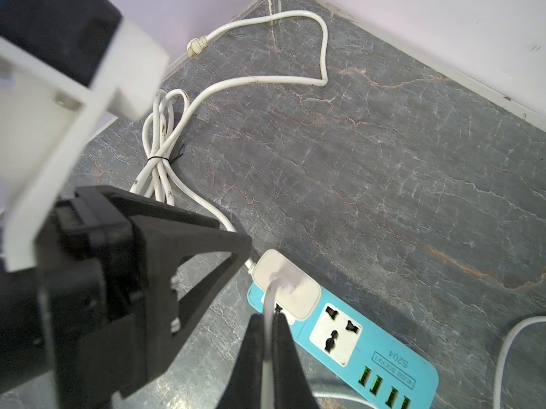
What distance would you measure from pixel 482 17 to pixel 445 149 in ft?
0.550

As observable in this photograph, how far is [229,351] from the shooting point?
219 mm

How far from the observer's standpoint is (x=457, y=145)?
26.5 centimetres

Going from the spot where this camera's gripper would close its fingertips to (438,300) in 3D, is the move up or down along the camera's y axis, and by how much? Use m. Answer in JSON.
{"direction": "down", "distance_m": 0.034}

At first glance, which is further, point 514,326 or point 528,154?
point 528,154

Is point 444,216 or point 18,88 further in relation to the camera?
point 444,216

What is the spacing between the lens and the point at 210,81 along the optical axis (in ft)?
1.049

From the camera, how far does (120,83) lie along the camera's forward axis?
75 millimetres

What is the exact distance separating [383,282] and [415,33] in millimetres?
318

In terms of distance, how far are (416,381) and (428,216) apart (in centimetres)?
14.1

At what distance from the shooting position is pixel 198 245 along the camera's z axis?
0.103 metres

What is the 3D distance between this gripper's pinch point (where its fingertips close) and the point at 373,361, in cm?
13.2

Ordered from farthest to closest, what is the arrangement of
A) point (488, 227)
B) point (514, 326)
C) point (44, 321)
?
point (488, 227) → point (514, 326) → point (44, 321)

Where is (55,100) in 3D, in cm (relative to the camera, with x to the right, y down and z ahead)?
(-7.0, -3.1, 6.9)

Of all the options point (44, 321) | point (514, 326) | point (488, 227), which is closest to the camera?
point (44, 321)

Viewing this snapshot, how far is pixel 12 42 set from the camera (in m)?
0.059

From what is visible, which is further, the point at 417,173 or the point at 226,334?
the point at 417,173

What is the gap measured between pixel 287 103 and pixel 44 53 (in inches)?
10.41

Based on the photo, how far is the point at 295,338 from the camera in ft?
0.589

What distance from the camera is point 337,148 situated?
0.274 meters

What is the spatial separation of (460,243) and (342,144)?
14.9 cm

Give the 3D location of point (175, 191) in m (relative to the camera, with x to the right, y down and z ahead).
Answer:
(-0.119, -0.015, 0.272)

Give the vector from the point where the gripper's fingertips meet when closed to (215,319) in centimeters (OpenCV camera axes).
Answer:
(-5.3, 5.7, 13.2)

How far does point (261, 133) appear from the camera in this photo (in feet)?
0.946

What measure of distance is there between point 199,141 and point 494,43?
1.256 ft

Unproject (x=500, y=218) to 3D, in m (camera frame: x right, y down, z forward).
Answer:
(0.225, 0.013, 0.239)

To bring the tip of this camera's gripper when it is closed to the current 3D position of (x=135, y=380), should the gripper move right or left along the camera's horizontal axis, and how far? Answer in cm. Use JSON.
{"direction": "left", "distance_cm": 4.7}
